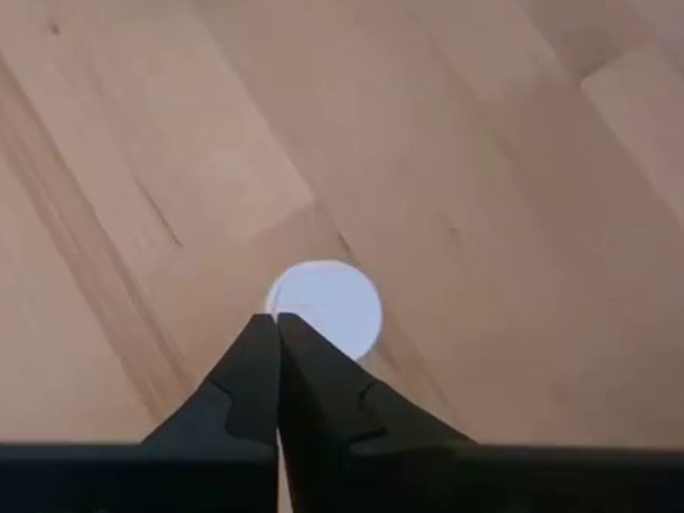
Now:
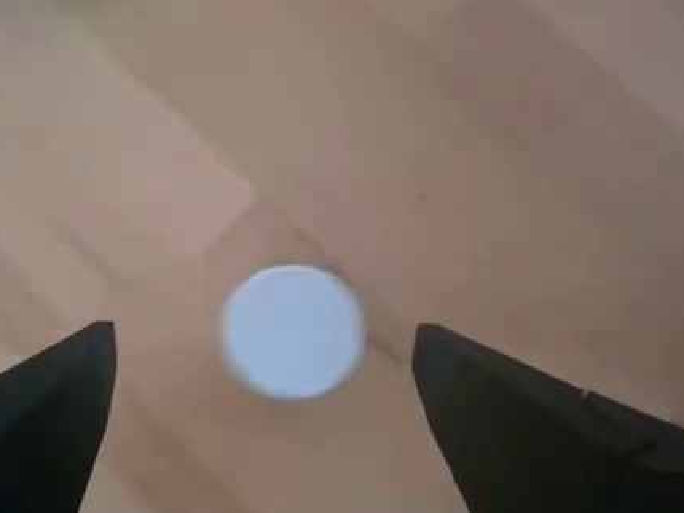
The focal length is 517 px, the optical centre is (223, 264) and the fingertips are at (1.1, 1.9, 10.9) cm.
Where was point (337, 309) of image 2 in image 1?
[371, 307]
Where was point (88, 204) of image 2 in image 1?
[169, 173]
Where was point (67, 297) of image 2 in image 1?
[135, 248]
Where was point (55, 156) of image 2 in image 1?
[149, 124]
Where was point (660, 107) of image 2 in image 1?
[674, 210]
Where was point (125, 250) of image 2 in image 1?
[192, 220]
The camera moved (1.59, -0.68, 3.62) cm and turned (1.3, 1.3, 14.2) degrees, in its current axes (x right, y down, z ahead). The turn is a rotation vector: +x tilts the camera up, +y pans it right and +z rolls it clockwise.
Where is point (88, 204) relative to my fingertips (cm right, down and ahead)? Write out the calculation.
In image 1: (169, 173)
Lens distortion: small
Corrected for the turn = (169, 173) rotated by (-1.3, -1.3, -14.2) degrees = (138, 202)
Parallax in x = 138 - 88 = 50 px
Pixels from centre = 138 - 223 = -85 px
Depth = (focal length · move right - pixels from centre · move ahead) / parallax = (517 · 1.59 - (-85) · 3.62) / 50 = (822.03 - (-307.7)) / 50 = 1129.73 / 50 = 22.6 cm
Right of the camera = (x - centre x) · depth / focal length = (88 - 223) · 22.6 / 517 = -5.9 cm
Down from the camera = (y - centre y) · depth / focal length = (204 - 264) · 22.6 / 517 = -2.6 cm
Offset = (right, down, depth) - fingertips = (-5.9, -2.6, 22.6) - (1.1, 1.9, 10.9) = (-7.0, -4.5, 11.7) cm
Is that point where the fingertips would close? no
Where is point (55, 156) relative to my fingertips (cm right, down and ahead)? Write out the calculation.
In image 1: (149, 124)
Lens distortion: small
Corrected for the turn = (149, 124) rotated by (-1.3, -1.3, -14.2) degrees = (107, 160)
Parallax in x = 107 - 55 = 52 px
Pixels from centre = 107 - 223 = -116 px
Depth = (focal length · move right - pixels from centre · move ahead) / parallax = (517 · 1.59 - (-116) · 3.62) / 52 = (822.03 - (-419.92)) / 52 = 1241.95 / 52 = 23.9 cm
Right of the camera = (x - centre x) · depth / focal length = (55 - 223) · 23.9 / 517 = -7.8 cm
Down from the camera = (y - centre y) · depth / focal length = (156 - 264) · 23.9 / 517 = -5.0 cm
Offset = (right, down, depth) - fingertips = (-7.8, -5.0, 23.9) - (1.1, 1.9, 10.9) = (-8.9, -6.9, 13.0) cm
Is that point where the fingertips would close? no
